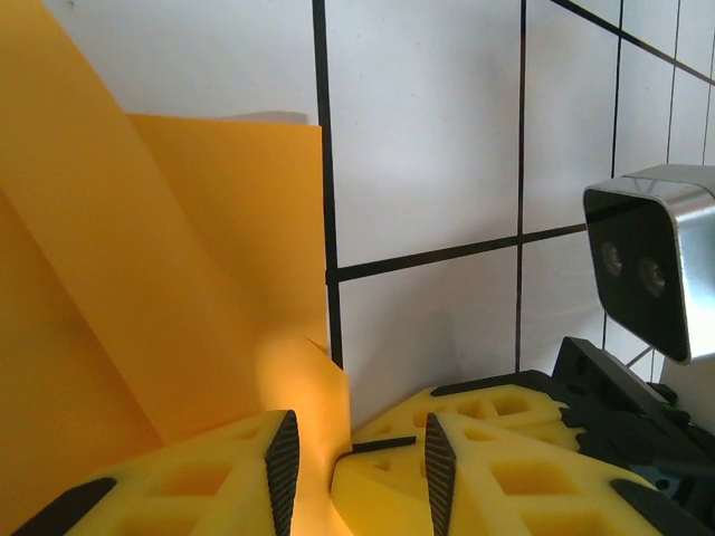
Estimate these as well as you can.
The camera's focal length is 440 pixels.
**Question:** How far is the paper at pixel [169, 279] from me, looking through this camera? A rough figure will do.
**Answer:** Approximately 4 inches.

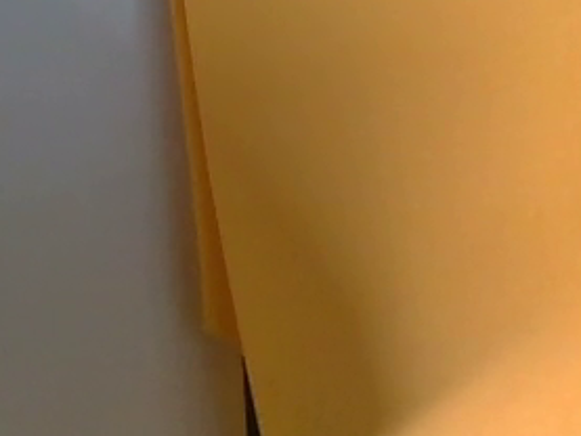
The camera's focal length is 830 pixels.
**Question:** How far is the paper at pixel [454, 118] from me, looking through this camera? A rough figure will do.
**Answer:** Approximately 4 inches.

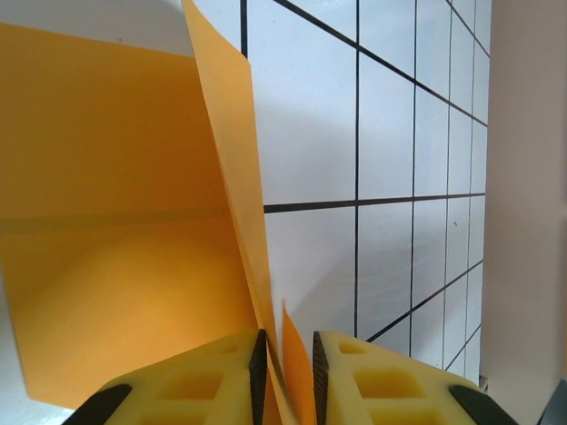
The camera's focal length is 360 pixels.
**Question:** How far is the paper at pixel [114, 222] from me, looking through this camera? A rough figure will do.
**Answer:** Approximately 5 inches.

